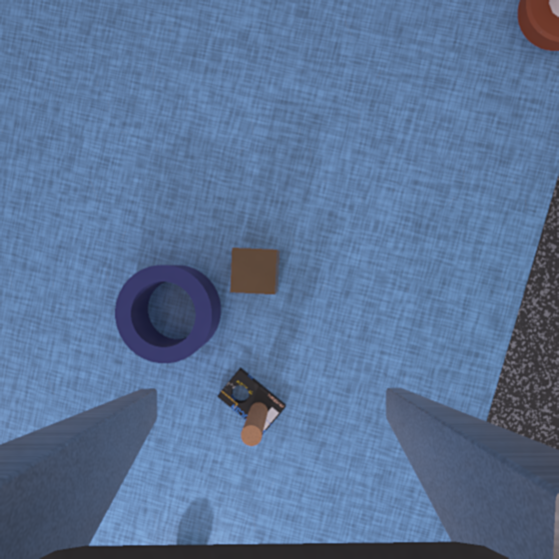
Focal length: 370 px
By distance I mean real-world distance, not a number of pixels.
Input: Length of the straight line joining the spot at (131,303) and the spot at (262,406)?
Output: 0.20 meters
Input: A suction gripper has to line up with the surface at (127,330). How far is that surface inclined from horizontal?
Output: 0°
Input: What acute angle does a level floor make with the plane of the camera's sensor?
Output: 4°
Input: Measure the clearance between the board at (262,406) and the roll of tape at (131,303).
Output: 0.05 meters
